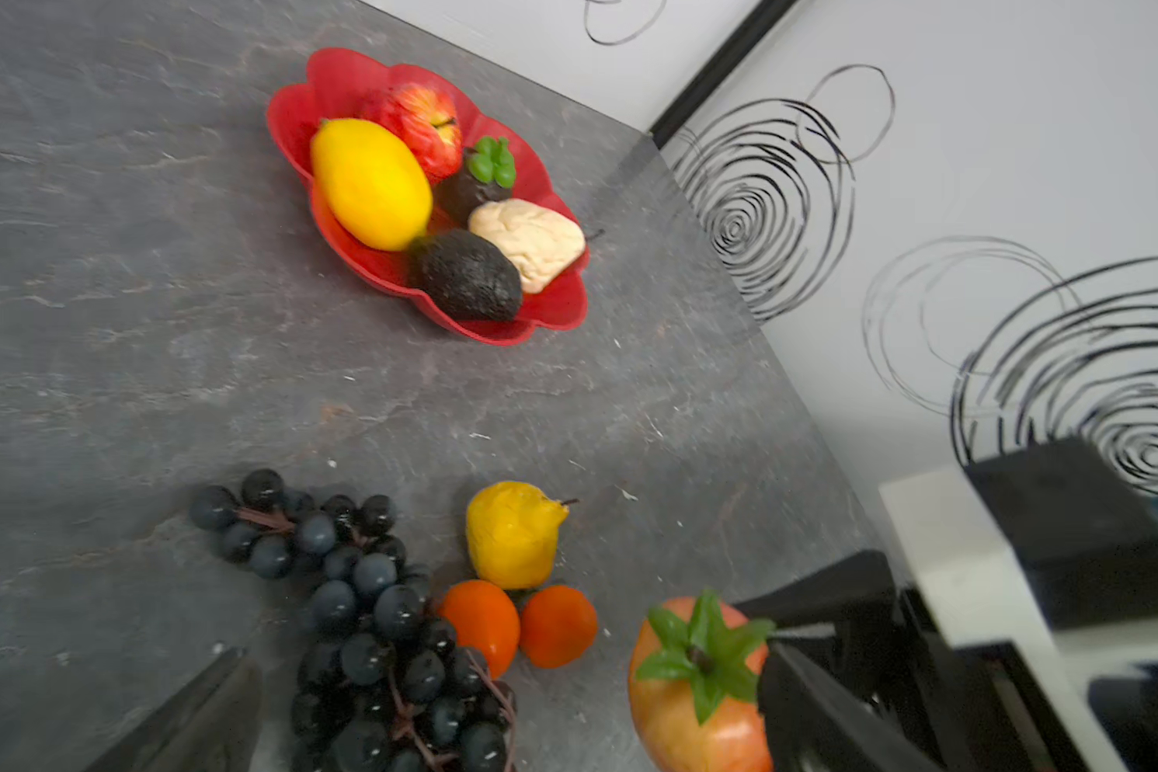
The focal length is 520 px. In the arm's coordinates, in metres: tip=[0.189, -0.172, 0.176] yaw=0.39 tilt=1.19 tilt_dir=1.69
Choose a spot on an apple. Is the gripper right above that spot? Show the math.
Apple: at (412, 111)
Spot straight below the gripper: (264, 740)
Error right in the image ~ -0.009 m (measured in the arm's xy plane; from this camera angle, the point appears right of the landing spot)
Error up in the image ~ 0.335 m
Image right, in the arm's axes = (cos(yaw), sin(yaw)) = (cos(0.39), sin(0.39)) = (0.925, 0.380)
Image up, in the arm's axes = (-sin(yaw), cos(yaw)) = (-0.380, 0.925)
Move = error right * image right + error up * image up = -0.009 * (0.925, 0.380) + 0.335 * (-0.380, 0.925) = (-0.136, 0.306) m
Target = tip + move = (0.189, -0.172) + (-0.136, 0.306) = (0.053, 0.134) m
Distance to move = sqrt((-0.136)**2 + 0.306**2) = 0.335 m
Lined up (within 0.02 m)? 0.335 >= 0.02, so no
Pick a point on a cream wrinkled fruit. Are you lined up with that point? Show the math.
Cream wrinkled fruit: at (541, 241)
Spot straight below the gripper: (264, 740)
Error right in the image ~ 0.103 m
Error up in the image ~ 0.288 m
Image right, in the arm's axes = (cos(yaw), sin(yaw)) = (cos(0.39), sin(0.39)) = (0.925, 0.380)
Image up, in the arm's axes = (-sin(yaw), cos(yaw)) = (-0.380, 0.925)
Move = error right * image right + error up * image up = 0.103 * (0.925, 0.380) + 0.288 * (-0.380, 0.925) = (-0.014, 0.306) m
Target = tip + move = (0.189, -0.172) + (-0.014, 0.306) = (0.175, 0.134) m
Distance to move = sqrt((-0.014)**2 + 0.306**2) = 0.306 m
Lined up (within 0.02 m)? 0.306 >= 0.02, so no
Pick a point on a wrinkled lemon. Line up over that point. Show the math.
Wrinkled lemon: at (370, 176)
Spot straight below the gripper: (264, 740)
Error right in the image ~ -0.023 m (measured in the arm's xy plane; from this camera angle, the point appears right of the landing spot)
Error up in the image ~ 0.273 m
Image right, in the arm's axes = (cos(yaw), sin(yaw)) = (cos(0.39), sin(0.39)) = (0.925, 0.380)
Image up, in the arm's axes = (-sin(yaw), cos(yaw)) = (-0.380, 0.925)
Move = error right * image right + error up * image up = -0.023 * (0.925, 0.380) + 0.273 * (-0.380, 0.925) = (-0.125, 0.244) m
Target = tip + move = (0.189, -0.172) + (-0.125, 0.244) = (0.064, 0.072) m
Distance to move = sqrt((-0.125)**2 + 0.244**2) = 0.274 m
Already lined up (within 0.02 m)? 0.274 >= 0.02, so no
